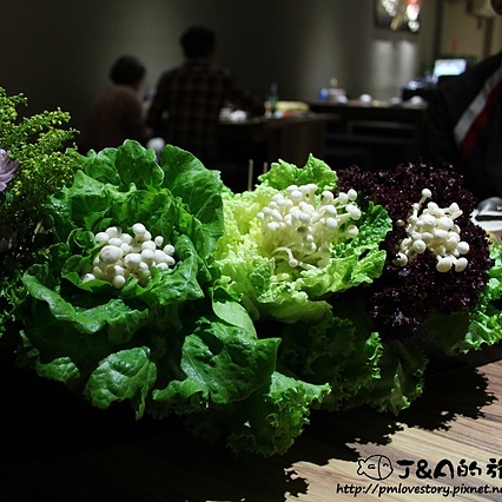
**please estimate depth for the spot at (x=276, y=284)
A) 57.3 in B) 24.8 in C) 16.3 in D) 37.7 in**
D) 37.7 in

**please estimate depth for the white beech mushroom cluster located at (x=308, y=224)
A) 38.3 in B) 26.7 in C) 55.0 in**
A) 38.3 in

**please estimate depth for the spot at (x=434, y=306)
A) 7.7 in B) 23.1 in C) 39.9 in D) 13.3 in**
C) 39.9 in

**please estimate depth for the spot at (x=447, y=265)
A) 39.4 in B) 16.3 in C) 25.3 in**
A) 39.4 in

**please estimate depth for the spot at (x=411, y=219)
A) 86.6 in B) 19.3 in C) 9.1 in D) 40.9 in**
D) 40.9 in

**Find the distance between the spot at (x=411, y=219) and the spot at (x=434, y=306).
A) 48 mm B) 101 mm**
B) 101 mm

